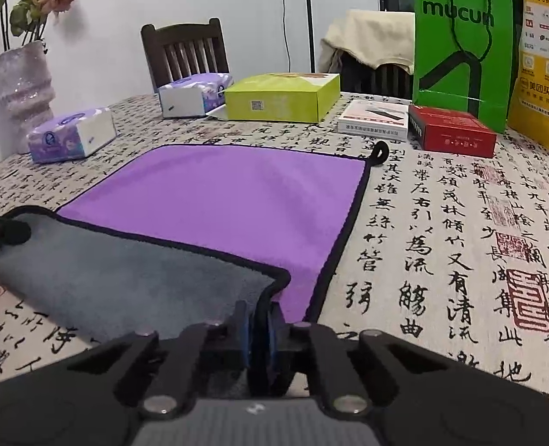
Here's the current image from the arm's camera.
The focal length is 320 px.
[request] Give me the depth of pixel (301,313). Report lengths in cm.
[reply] About 17.4 cm
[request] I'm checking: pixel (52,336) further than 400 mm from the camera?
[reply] No
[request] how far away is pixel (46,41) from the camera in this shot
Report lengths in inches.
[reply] About 23.4 in
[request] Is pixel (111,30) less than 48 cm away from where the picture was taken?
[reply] No
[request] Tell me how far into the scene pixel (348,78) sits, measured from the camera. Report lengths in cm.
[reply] About 128.9 cm
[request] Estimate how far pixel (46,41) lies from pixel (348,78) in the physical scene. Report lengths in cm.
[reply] About 116.1 cm
